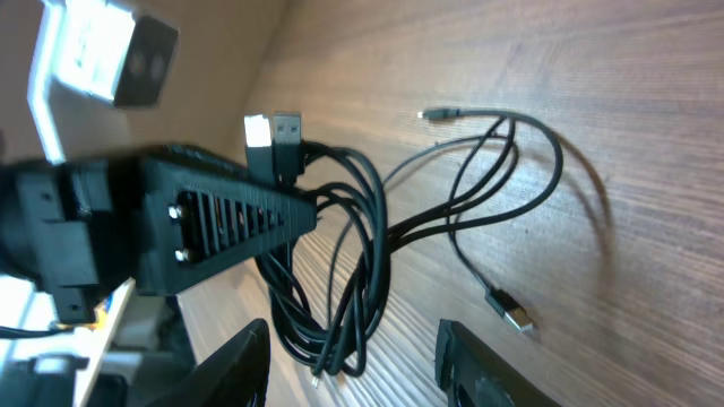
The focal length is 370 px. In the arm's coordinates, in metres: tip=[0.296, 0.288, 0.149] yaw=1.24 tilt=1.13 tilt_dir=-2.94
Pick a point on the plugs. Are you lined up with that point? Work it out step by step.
Plugs: at (276, 133)
Going straight down, the gripper lands at: (580, 362)
Error right in the image ≈ -0.051 m
Error up in the image ≈ 0.090 m
Image right, in the arm's axes = (cos(yaw), sin(yaw)) = (cos(1.24), sin(1.24)) = (0.325, 0.946)
Image up, in the arm's axes = (-sin(yaw), cos(yaw)) = (-0.946, 0.325)
Move = error right × image right + error up × image up = -0.051 × (0.325, 0.946) + 0.090 × (-0.946, 0.325) = (-0.102, -0.019) m
Goal = tip + move = (0.296, 0.288) + (-0.102, -0.019) = (0.194, 0.269) m
Length of the move = √((-0.102)² + (-0.019)²) = 0.104 m
Lined up (within 0.02 m)? 0.104 ≥ 0.02, so no
